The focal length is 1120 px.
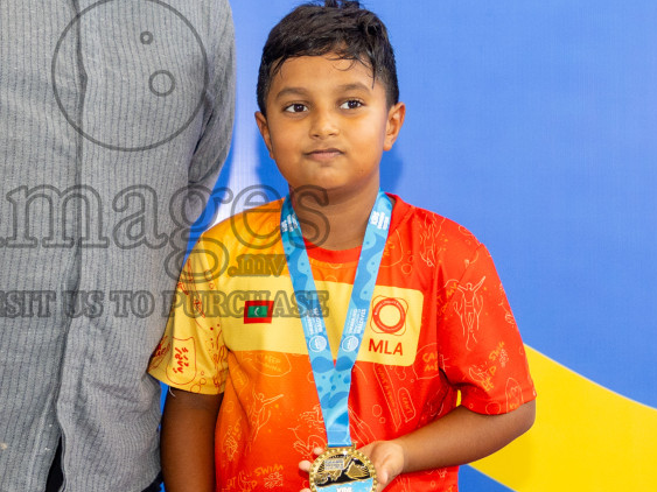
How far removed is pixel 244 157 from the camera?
2.30m

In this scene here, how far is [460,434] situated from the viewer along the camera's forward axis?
1616mm

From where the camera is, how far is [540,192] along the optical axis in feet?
7.89

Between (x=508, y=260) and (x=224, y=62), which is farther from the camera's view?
(x=508, y=260)

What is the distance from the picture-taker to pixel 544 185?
2406 millimetres

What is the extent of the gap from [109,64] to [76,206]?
0.70 ft

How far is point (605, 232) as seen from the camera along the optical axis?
2.43 m

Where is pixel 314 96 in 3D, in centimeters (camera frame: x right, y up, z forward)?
(-2, 21, 159)

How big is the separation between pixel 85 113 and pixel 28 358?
0.35 metres

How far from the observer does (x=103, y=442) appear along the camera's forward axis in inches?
62.4

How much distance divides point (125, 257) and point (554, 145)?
1.13 metres

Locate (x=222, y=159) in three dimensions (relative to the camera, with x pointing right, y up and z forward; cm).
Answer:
(-18, 15, 188)

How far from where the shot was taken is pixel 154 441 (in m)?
1.70

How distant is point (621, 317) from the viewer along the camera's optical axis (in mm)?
2445

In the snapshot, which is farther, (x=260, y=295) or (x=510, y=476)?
(x=510, y=476)

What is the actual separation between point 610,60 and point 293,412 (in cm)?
121

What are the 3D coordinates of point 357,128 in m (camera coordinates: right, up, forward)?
(0.04, 0.17, 1.59)

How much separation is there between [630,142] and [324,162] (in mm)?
1069

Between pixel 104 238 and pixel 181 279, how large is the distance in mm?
153

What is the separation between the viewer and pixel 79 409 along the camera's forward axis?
156 centimetres
